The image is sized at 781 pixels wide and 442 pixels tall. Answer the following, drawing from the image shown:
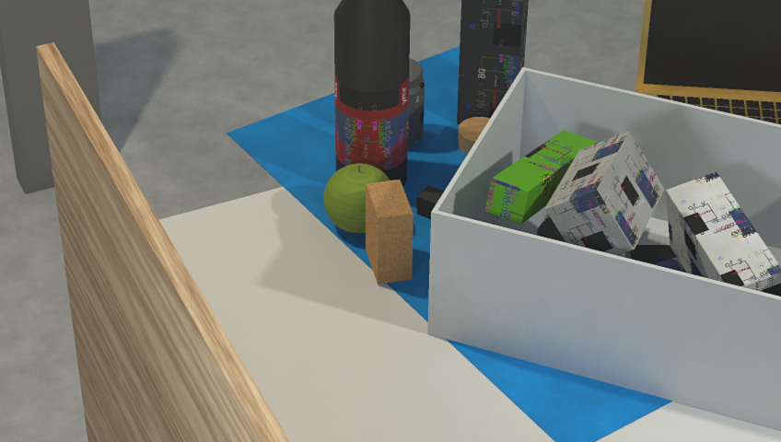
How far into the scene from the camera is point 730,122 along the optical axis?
2034 millimetres

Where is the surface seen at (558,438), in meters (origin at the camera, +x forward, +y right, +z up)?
(1.862, 0.174, -0.225)

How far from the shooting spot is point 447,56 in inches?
95.80

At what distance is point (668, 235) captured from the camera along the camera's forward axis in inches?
83.72

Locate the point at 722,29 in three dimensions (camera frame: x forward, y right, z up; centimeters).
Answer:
(229.9, 42.4, 24.5)

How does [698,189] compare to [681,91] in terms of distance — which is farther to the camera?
[681,91]

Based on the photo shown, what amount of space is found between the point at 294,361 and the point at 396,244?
18.2 centimetres

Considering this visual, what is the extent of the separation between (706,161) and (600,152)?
208 millimetres

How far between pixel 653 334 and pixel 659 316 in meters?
0.027

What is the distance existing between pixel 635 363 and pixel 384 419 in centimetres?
27.2

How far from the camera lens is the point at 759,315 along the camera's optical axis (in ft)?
5.902

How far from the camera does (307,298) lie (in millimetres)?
2036

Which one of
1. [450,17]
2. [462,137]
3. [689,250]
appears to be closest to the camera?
[689,250]

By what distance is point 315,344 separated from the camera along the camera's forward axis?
1974 millimetres

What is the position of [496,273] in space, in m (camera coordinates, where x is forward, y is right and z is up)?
(1.899, 0.112, -0.055)

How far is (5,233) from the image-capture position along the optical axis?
11.414 feet

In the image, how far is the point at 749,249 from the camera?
1920mm

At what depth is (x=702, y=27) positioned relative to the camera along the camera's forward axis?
2.301 meters

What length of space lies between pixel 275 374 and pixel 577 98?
1.591 ft

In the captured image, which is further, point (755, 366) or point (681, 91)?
point (681, 91)

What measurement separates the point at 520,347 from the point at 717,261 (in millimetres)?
230

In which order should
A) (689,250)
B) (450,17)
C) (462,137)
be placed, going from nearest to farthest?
1. (689,250)
2. (462,137)
3. (450,17)

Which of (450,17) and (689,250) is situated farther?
(450,17)
